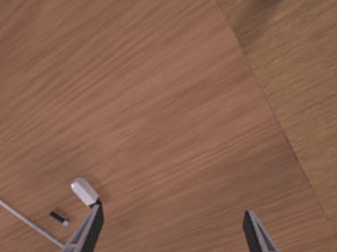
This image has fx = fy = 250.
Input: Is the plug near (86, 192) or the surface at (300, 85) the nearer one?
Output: the plug near (86, 192)
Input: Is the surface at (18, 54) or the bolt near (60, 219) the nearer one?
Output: the surface at (18, 54)
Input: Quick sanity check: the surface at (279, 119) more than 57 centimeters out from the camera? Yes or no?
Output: yes
